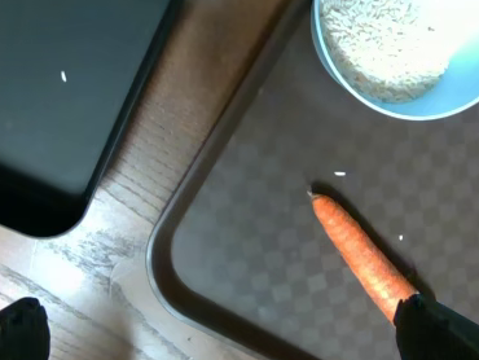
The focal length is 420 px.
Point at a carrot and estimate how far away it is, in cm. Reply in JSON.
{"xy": [387, 286], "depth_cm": 26.7}
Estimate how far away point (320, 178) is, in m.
0.275
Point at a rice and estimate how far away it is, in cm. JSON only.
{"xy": [390, 52], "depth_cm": 24.8}
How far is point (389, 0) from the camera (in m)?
0.249
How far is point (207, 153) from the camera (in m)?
0.265
